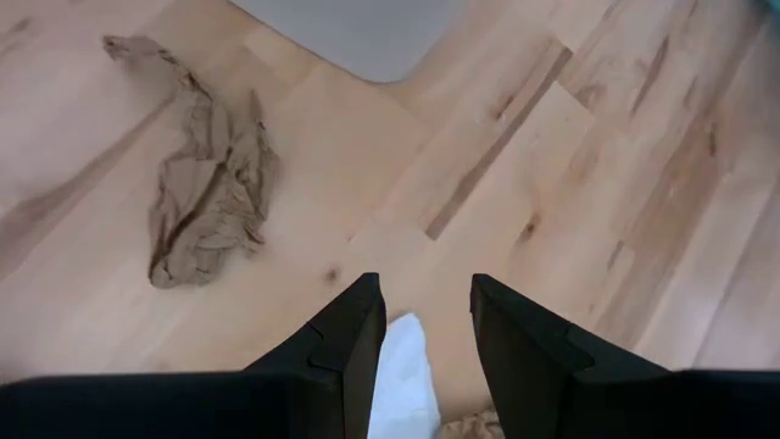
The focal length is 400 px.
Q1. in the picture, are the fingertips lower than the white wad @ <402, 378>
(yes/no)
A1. No.

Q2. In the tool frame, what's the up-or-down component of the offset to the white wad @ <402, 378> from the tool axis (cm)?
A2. down 11.2

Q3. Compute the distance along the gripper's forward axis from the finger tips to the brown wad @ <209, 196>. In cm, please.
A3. 11.1

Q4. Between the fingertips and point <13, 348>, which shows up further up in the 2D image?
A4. The fingertips.

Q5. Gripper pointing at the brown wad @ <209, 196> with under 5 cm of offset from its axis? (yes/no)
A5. No.

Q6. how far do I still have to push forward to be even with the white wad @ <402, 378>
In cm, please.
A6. 9.4

